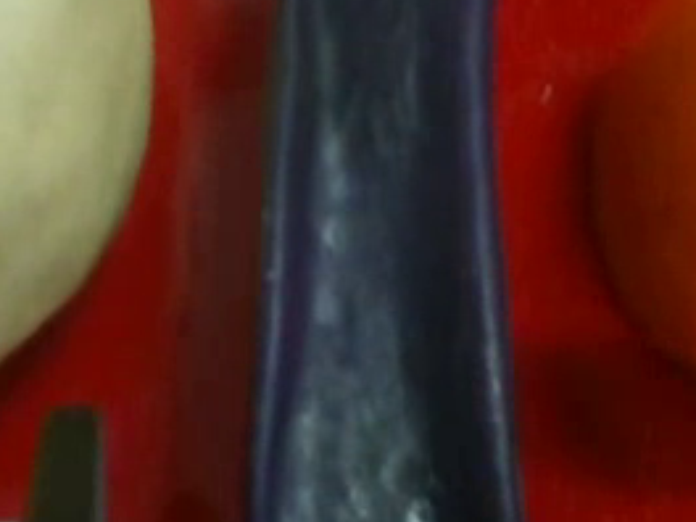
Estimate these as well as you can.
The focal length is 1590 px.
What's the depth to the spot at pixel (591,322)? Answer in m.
The spot at pixel (591,322) sits about 0.237m away.

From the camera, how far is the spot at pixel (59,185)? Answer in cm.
Maybe 19.6cm.

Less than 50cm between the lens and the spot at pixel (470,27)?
yes

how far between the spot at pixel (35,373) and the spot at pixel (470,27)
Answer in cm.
Roughly 8.4cm in a straight line.

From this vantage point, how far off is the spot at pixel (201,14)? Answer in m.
The depth is 0.252m.

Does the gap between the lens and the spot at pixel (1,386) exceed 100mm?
yes

